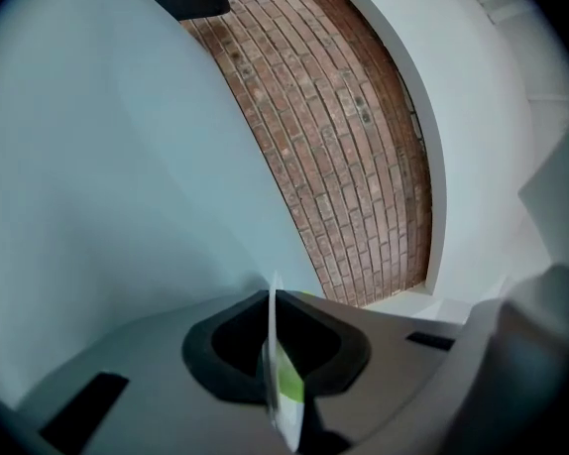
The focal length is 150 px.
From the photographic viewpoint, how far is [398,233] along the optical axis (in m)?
0.662

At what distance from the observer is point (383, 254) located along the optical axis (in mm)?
711

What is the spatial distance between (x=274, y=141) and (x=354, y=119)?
1.052 ft

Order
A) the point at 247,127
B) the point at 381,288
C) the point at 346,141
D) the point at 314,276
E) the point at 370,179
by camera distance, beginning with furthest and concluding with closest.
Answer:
the point at 381,288, the point at 314,276, the point at 370,179, the point at 346,141, the point at 247,127

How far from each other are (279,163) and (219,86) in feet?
1.078

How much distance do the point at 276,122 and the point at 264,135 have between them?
0.065 meters

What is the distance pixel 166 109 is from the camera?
0.359 ft

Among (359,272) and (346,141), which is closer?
(346,141)

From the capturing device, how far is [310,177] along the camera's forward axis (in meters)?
0.563

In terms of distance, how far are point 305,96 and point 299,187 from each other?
0.350m

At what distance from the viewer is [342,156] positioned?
1.725ft

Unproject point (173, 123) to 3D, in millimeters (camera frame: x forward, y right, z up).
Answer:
(121, -124, 118)

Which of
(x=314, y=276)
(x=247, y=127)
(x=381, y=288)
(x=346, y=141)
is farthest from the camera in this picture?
(x=381, y=288)

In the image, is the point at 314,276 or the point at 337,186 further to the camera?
the point at 314,276

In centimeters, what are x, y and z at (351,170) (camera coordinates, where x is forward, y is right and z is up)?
(54.9, 26.8, 22.1)

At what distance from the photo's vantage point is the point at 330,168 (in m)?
0.546

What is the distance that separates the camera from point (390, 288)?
82.2 centimetres

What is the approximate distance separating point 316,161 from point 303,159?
0.050m

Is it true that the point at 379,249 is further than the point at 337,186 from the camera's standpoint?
Yes

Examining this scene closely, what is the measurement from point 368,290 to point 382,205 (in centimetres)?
53.0

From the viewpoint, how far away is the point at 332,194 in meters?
0.590

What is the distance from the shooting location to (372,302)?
87.2 cm

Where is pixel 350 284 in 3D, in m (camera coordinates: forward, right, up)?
(0.793, 0.373, -0.319)
